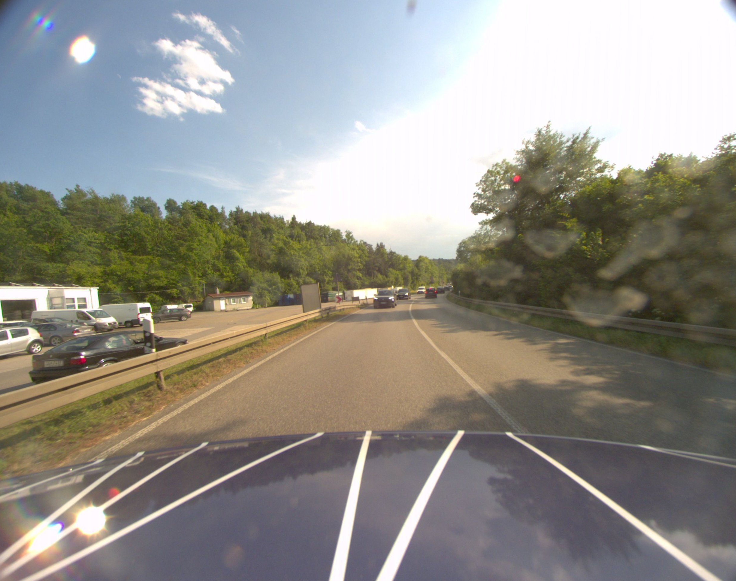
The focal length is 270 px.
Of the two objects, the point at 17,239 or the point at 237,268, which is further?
the point at 237,268

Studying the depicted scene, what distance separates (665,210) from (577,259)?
3217 mm

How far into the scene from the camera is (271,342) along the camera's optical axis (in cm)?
909

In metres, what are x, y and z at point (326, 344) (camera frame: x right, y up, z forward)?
(-1.34, -1.76, 8.79)

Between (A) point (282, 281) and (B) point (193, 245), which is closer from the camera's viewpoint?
(B) point (193, 245)

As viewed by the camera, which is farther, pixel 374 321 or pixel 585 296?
pixel 374 321

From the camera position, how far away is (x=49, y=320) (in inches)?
847

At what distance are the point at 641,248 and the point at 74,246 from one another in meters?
76.6

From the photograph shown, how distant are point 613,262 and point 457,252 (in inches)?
2719

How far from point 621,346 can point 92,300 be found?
41.9m

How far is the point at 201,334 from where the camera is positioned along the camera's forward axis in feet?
65.1

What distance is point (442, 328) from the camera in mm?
11272

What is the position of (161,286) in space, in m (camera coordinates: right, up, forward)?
(-43.18, 0.70, 57.11)

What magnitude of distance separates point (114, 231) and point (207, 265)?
2172 cm

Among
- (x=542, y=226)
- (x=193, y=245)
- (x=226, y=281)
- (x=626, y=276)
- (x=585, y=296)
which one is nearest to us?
(x=626, y=276)

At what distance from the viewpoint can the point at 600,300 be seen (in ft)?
33.2

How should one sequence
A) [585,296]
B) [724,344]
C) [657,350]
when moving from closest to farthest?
[724,344] → [657,350] → [585,296]

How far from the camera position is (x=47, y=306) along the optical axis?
2445cm

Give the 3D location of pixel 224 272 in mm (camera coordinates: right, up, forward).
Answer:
(-35136, 4373, 66752)

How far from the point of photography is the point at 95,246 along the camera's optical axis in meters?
55.0

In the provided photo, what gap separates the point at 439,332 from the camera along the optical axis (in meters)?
10.4

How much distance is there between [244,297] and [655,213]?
63719 millimetres

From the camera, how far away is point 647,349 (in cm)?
613
